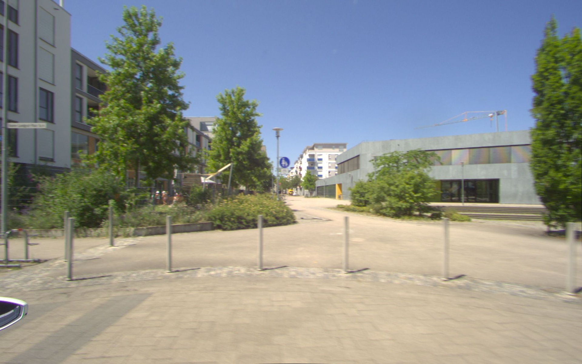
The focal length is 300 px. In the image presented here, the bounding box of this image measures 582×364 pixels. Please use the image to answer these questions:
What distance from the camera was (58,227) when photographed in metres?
9.04

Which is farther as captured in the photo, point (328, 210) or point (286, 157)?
point (328, 210)

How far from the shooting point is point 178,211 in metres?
10.7

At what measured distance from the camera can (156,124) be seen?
12.1m

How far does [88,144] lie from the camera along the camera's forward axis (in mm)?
30559

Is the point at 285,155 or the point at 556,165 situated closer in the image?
the point at 556,165

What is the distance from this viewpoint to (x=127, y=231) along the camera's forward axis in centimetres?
895

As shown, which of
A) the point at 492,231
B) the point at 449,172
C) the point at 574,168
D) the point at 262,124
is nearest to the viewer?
the point at 574,168

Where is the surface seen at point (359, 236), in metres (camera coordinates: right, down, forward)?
(2.06, 1.42, 8.93)

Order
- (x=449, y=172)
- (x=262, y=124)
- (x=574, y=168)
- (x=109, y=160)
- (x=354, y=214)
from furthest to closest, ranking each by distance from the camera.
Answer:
(x=449, y=172) → (x=262, y=124) → (x=354, y=214) → (x=109, y=160) → (x=574, y=168)

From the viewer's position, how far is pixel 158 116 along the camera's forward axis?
12.9m

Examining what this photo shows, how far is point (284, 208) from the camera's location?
14.3 metres

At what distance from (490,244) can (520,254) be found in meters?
1.11

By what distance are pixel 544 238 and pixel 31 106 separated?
2919 cm

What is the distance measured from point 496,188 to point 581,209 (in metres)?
36.7

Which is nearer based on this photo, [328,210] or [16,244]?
[16,244]

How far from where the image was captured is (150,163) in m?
13.8

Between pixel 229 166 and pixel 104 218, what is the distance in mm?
12765

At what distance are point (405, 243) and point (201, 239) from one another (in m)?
5.49

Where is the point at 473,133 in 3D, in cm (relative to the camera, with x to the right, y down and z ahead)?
(2242, -637, 3670)

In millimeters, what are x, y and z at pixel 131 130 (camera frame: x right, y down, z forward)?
(-6748, -2302, 12566)

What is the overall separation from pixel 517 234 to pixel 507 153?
31.6 meters

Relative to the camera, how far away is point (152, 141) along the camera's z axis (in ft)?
40.8
